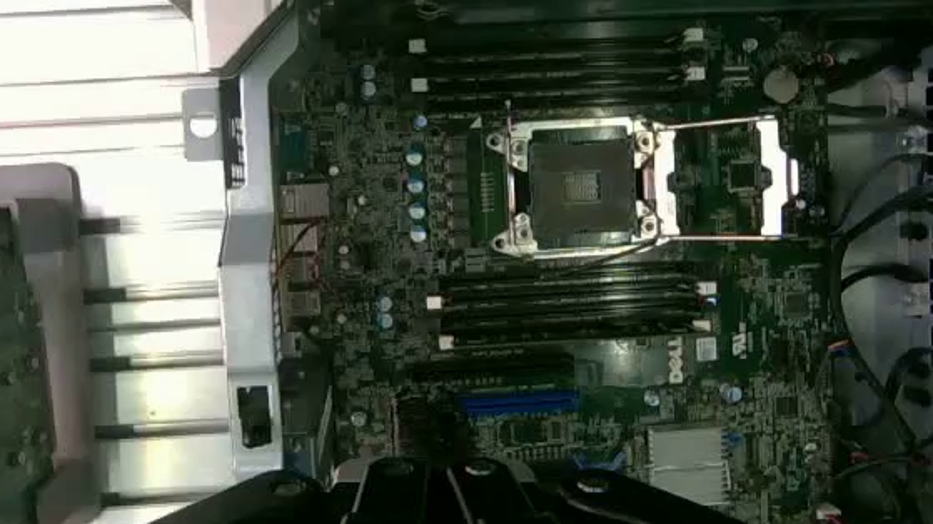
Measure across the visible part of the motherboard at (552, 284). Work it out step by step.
Actual span ~ 24.2 cm
Edge pixels: (548, 26), (556, 463)
Span in the image = sqrt((556 - 548)**2 + (463 - 26)**2) = 437 px
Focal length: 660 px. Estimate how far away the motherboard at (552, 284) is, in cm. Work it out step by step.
Depth = focal length * actual span / span in the image = 660 * 24.2 / 437 = 36.5 cm
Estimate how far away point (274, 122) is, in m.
0.228
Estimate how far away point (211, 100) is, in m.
0.222
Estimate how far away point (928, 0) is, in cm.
35.3
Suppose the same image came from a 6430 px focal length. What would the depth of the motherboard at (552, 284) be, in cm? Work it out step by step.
Depth = focal length * actual span / span in the image = 6430 * 24.2 / 437 = 356.1 cm
